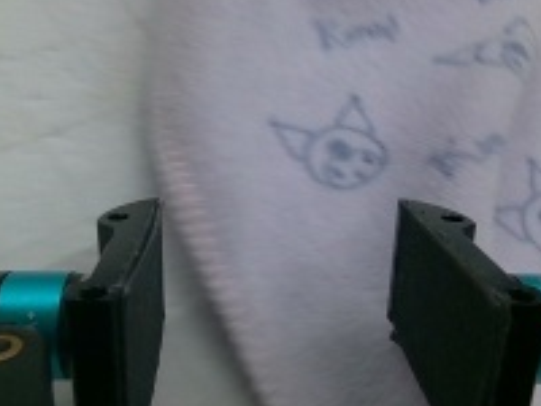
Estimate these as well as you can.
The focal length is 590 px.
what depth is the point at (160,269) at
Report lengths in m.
About 0.089 meters from the camera.
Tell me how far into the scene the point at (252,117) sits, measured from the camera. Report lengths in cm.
Close to 12.6 centimeters.
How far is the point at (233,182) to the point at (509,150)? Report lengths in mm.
Roughly 77 millimeters.
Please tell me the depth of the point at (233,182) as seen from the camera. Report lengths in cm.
It's about 11.0 centimeters away.
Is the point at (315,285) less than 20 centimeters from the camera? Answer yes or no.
yes
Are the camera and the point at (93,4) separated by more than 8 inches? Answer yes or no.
no
